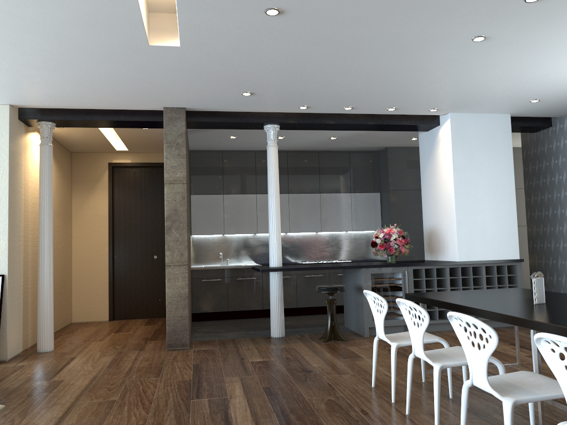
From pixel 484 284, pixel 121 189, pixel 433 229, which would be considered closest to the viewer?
pixel 484 284

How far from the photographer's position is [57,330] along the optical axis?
25.2 ft

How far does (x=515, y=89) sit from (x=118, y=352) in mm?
5717

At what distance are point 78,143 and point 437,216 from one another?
18.9 feet

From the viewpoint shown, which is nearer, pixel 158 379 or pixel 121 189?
pixel 158 379

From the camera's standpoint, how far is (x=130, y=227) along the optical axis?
8864 mm

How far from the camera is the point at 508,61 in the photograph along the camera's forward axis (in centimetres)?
492

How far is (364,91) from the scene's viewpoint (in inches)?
226

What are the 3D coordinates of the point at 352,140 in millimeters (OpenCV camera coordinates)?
(1182, -1239, 8422)

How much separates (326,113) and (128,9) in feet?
11.9

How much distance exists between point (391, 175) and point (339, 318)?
2791mm

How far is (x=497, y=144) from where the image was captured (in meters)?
6.91

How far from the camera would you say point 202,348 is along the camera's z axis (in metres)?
6.01

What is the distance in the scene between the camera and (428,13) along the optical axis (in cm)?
385

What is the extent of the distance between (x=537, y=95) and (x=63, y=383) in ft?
20.5

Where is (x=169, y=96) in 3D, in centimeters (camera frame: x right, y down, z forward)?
(-133, -135, 572)

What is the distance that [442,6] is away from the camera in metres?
3.74

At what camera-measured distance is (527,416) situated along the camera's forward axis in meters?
3.34

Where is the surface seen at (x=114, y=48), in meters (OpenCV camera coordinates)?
(-1.49, -1.45, 4.33)

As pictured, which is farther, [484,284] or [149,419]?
[484,284]

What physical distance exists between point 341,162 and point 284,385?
569cm

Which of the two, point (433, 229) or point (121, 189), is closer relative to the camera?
point (433, 229)

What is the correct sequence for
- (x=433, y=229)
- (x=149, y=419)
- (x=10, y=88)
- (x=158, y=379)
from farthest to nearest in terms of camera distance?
(x=433, y=229)
(x=10, y=88)
(x=158, y=379)
(x=149, y=419)
